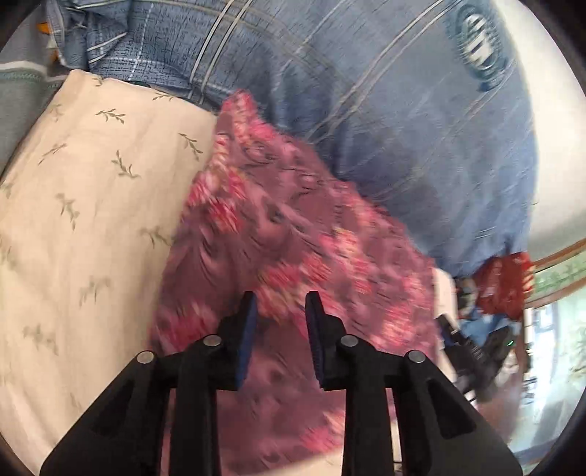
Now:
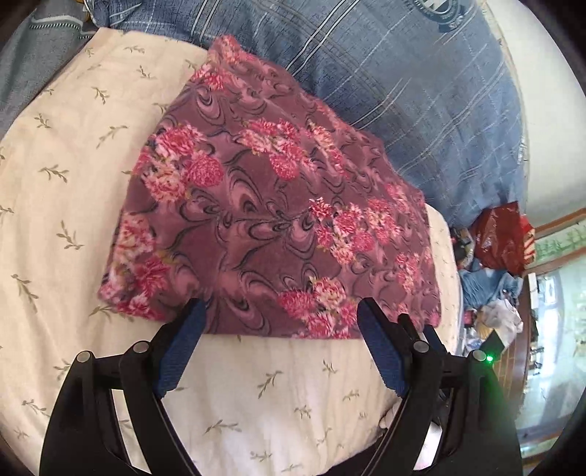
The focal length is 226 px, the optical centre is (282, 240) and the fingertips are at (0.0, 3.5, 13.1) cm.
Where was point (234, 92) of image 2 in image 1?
[252, 217]
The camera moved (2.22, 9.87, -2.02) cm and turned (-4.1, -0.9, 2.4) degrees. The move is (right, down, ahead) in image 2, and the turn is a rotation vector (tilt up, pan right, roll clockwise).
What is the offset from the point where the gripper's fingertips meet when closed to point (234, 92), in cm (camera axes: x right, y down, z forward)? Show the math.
In image 1: (252, 217)
Lens distortion: too large to triangulate
Depth ≈ 15.0 cm
Right of the camera ≈ -3.8 cm
Down from the camera ≈ -11.9 cm
From the fingertips = (right, down, depth) - fingertips = (-3.8, -11.9, 15.0) - (0.0, 3.5, 13.1) = (-3.8, -15.4, 1.9) cm
If I closed now, would that point be between the fingertips? no
